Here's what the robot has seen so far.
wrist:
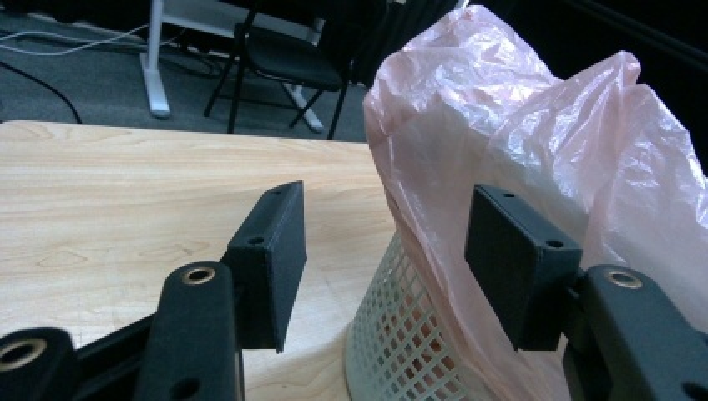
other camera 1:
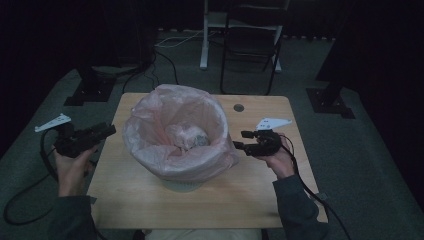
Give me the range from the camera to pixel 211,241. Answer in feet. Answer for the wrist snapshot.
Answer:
1.2 ft
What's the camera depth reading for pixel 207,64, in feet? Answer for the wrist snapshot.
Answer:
6.6 ft
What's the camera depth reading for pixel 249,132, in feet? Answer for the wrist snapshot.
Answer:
5.5 ft
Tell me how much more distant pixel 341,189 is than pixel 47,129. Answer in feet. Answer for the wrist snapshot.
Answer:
0.5 ft
